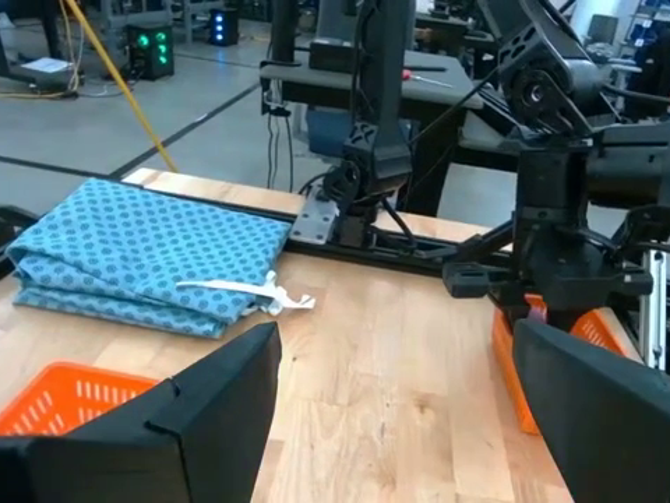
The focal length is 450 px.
Prompt: quick check: the point at x=122, y=32 or the point at x=43, y=323 closer to cam?
[A] the point at x=122, y=32
[B] the point at x=43, y=323
Response: B

Prompt: Report the depth value at the point at x=46, y=172.
[A] 8.7 feet
[B] 5.6 feet
Response: A

Prompt: is the point at x=108, y=168 closer than 20 feet to the camera
[A] No
[B] Yes
Response: B

Prompt: Find the distance between the point at x=374, y=320 and the camera.
[A] 1.7 feet
[B] 1.1 feet
Response: A

Prompt: Who's closer to the camera, the point at x=25, y=99 or the point at x=526, y=180?
[A] the point at x=526, y=180
[B] the point at x=25, y=99
Response: A

Prompt: Give me the direct distance from the point at x=43, y=323 to the point at x=122, y=32.
[A] 8.0 feet
[B] 15.9 feet
[C] 11.2 feet
Response: B

